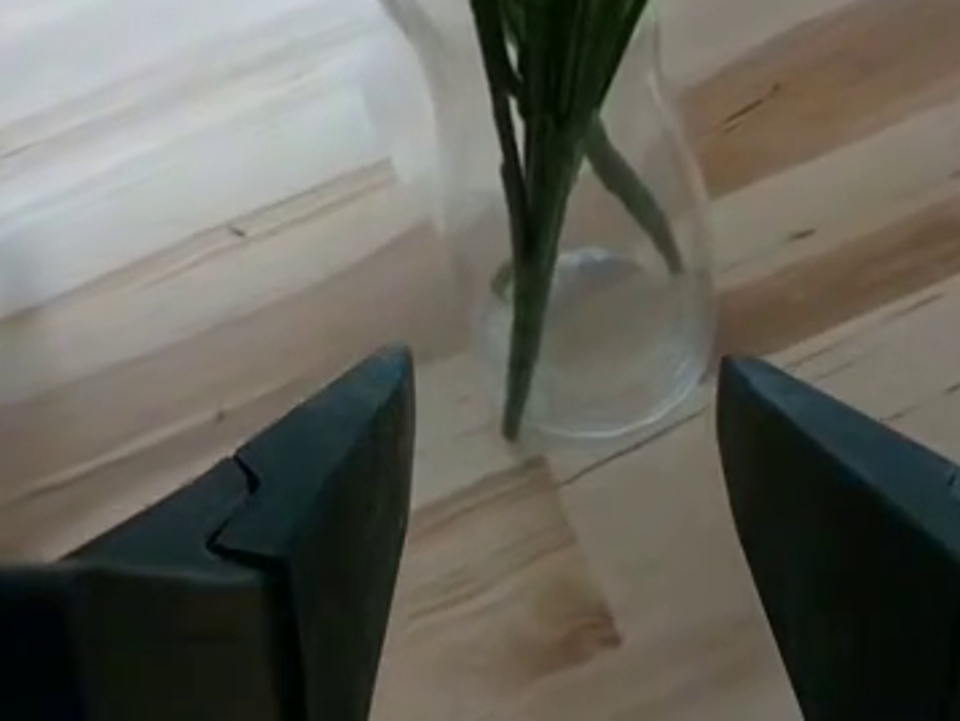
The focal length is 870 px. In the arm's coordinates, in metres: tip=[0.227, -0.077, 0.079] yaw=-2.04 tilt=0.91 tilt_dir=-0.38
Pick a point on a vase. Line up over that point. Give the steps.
Vase: pixel (610, 408)
Going straight down, the gripper lands at: (596, 553)
Offset right in the image ≈ 0.005 m
Offset up in the image ≈ 0.032 m
Image right, in the arm's axes = (cos(yaw), sin(yaw)) = (cos(-2.04), sin(-2.04)) = (-0.452, -0.892)
Image up, in the arm's axes = (-sin(yaw), cos(yaw)) = (0.892, -0.452)
Move = offset right × image right + offset up × image up = 0.005 × (-0.452, -0.892) + 0.032 × (0.892, -0.452) = (0.026, -0.019) m
Goal = tip + move = (0.227, -0.077) + (0.026, -0.019) = (0.253, -0.096) m
Length of the move = √(0.026² + (-0.019)²) = 0.032 m
Lined up before moving (within 0.02 m)? 0.032 ≥ 0.02, so no
